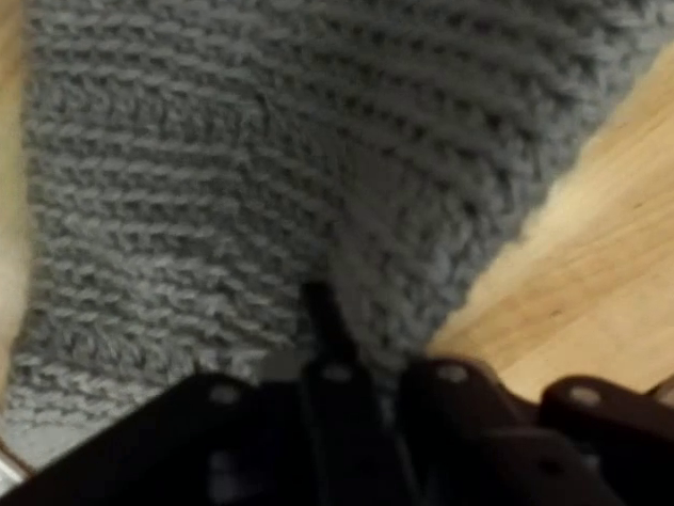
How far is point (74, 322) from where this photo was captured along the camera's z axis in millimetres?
185

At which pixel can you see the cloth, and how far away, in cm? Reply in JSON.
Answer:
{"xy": [208, 121], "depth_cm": 18.0}

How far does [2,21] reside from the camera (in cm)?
18.4

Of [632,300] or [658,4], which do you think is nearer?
[658,4]

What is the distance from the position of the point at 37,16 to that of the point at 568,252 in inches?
6.82

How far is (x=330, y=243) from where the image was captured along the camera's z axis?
0.170 metres

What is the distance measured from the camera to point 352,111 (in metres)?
0.167

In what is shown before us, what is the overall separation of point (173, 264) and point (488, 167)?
0.257ft

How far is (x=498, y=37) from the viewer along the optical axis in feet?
0.478

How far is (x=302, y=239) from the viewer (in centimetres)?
17.4

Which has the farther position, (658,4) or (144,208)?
(144,208)

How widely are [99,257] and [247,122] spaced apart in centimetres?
4.8

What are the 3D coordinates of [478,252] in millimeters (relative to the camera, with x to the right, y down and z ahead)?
(24, 0, 141)

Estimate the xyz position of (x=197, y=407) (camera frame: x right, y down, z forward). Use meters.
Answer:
(-0.020, 0.023, 0.113)

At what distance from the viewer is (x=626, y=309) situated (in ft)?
0.910

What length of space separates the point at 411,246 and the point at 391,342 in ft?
0.059

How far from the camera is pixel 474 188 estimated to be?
0.141 metres

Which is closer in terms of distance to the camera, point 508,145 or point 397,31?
point 508,145
